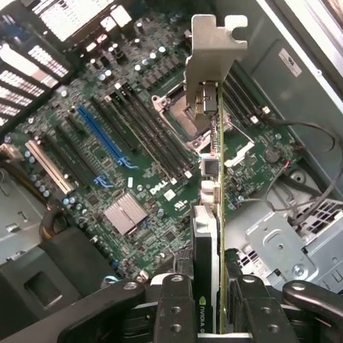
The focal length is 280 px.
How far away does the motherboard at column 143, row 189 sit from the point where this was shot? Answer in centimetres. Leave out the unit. 39.5
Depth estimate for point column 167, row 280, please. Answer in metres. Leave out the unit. 0.106
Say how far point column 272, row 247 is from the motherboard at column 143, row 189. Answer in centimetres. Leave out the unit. 18.6
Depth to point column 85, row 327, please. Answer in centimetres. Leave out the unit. 8.2
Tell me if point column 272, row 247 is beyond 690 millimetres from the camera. No.
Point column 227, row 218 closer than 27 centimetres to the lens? No.
